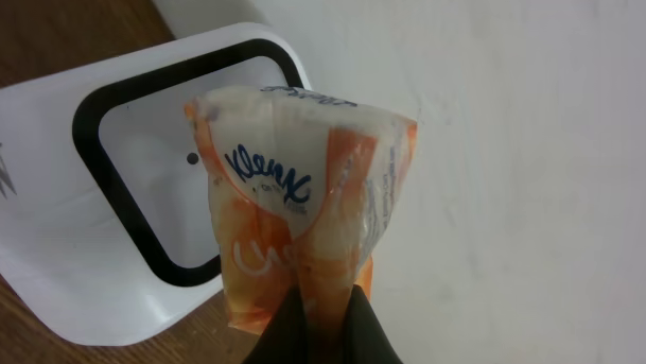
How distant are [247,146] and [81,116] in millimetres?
60

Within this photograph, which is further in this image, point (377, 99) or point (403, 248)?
point (403, 248)

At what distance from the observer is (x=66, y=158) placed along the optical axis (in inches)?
4.00

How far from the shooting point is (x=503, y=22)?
13.7 cm

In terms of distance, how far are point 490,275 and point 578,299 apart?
0.05 m

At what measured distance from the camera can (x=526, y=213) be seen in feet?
0.60

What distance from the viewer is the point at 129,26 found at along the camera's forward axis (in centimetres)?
18.6

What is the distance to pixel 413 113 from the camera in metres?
0.18

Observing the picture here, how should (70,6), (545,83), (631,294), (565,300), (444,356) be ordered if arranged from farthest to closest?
(444,356), (565,300), (631,294), (70,6), (545,83)

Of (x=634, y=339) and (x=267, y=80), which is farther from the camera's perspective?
(x=634, y=339)

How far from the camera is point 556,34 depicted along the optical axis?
0.434 ft

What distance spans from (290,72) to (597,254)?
18.4cm

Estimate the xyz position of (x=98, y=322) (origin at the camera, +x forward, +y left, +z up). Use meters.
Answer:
(0.119, 0.078, -0.049)

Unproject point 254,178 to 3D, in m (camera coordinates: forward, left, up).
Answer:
(0.087, 0.017, 0.001)

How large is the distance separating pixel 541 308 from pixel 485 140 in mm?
128

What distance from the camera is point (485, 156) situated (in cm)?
17.4

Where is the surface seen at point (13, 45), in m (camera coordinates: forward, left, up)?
(0.145, 0.133, 0.059)

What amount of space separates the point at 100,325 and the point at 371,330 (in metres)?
0.10

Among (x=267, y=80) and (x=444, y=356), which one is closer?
(x=267, y=80)

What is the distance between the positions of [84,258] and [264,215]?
0.214ft

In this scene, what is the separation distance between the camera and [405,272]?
0.25 meters

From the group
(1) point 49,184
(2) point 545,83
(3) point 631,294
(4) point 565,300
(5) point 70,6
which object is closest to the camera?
(1) point 49,184

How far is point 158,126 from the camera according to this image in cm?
11.9
